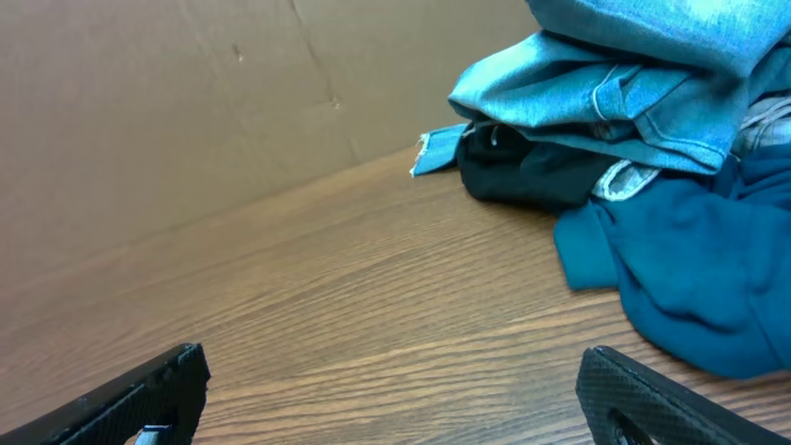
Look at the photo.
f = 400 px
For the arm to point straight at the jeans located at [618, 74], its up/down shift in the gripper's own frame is five centimetres up.
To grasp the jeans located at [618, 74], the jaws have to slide right.
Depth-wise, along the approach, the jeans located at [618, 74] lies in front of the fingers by twenty-four centimetres.
